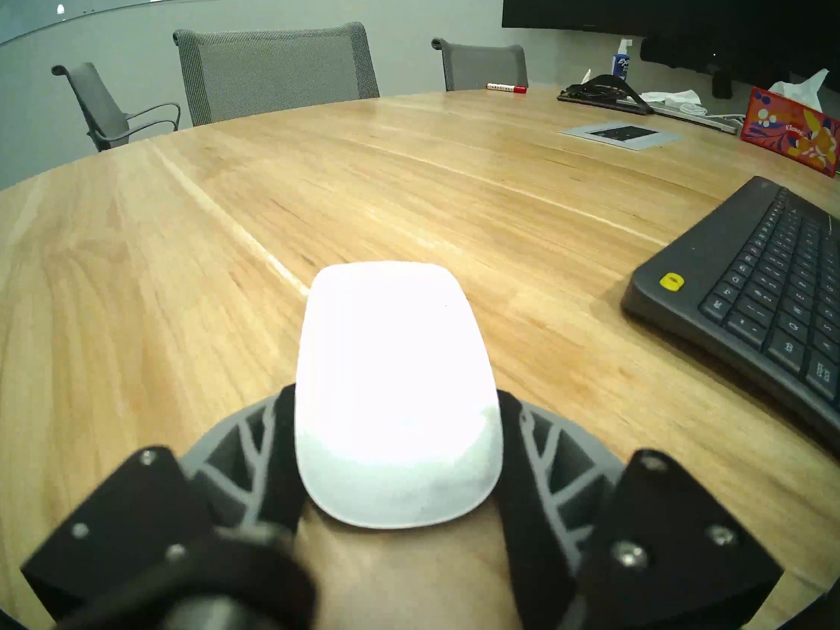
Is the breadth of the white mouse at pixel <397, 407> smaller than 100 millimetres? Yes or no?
yes
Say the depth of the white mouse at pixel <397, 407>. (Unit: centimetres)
Depth: 10.3 centimetres.
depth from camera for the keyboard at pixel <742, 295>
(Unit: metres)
0.136 metres or so.
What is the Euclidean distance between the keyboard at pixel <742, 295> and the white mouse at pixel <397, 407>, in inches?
6.1 inches or so.
